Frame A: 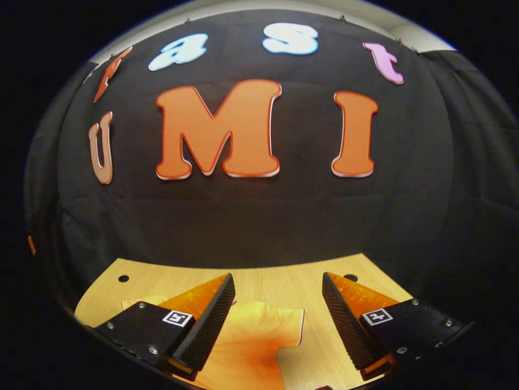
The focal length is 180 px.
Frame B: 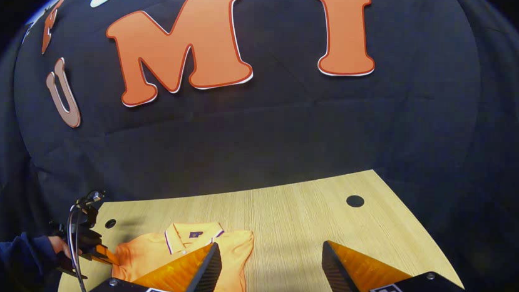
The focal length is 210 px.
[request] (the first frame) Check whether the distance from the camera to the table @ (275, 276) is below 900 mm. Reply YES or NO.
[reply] YES
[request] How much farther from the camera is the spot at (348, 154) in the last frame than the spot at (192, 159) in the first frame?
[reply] 152 mm
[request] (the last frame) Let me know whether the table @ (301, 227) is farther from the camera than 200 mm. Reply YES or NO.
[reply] YES
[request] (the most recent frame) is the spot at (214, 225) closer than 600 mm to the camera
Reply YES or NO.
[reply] YES
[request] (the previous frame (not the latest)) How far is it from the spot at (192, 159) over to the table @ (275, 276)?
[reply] 484 mm
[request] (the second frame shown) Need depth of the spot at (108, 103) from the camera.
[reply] 438 mm
